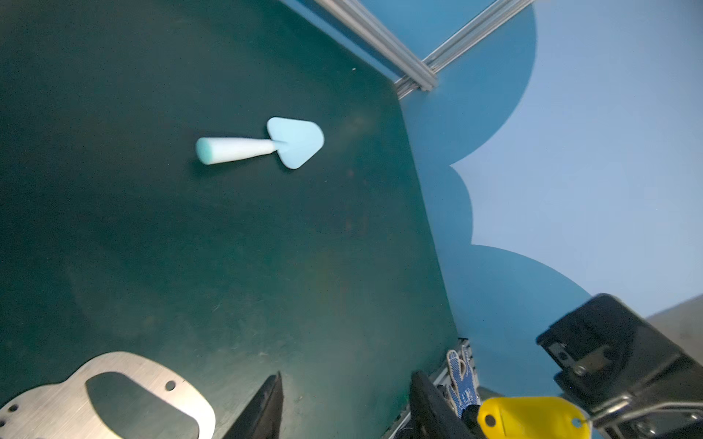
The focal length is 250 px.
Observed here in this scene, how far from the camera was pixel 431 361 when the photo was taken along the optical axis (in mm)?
550

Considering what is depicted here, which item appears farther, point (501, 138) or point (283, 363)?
point (501, 138)

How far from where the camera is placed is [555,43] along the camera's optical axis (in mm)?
508

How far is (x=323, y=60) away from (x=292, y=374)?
0.520m

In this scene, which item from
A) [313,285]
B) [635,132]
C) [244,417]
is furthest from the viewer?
[635,132]

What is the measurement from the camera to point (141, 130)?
0.813ft

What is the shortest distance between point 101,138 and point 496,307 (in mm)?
785

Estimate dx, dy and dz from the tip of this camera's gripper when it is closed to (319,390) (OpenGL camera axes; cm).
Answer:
(-3.3, -13.2, -23.9)

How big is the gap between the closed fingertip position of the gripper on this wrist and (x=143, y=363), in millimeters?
217

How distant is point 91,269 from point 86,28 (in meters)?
0.216

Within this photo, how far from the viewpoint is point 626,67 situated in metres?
0.452

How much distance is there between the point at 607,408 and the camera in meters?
0.159

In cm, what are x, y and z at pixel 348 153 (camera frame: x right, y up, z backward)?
(0.7, 16.7, -48.0)

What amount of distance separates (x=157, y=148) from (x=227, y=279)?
0.477 feet

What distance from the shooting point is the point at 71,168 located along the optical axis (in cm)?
20.7

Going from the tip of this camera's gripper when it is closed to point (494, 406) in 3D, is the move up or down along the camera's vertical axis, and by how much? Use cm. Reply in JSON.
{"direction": "down", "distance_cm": 6.3}

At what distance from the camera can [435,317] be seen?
598 mm

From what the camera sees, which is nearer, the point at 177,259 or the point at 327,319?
the point at 177,259

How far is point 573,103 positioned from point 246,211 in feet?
2.179

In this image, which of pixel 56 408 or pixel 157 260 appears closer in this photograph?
pixel 56 408

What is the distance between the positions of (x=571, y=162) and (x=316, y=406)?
65.7cm

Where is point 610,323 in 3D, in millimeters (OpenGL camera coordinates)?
(193, -52, -178)

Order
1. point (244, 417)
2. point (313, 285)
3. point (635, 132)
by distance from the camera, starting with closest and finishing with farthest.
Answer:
point (244, 417)
point (313, 285)
point (635, 132)

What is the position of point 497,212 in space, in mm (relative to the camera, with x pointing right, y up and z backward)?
(383, 77, -615)

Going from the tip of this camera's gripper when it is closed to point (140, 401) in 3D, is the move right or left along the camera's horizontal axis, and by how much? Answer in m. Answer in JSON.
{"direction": "left", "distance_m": 0.173}

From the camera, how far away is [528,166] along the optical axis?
1.853 feet

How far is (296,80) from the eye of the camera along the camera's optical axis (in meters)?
0.418
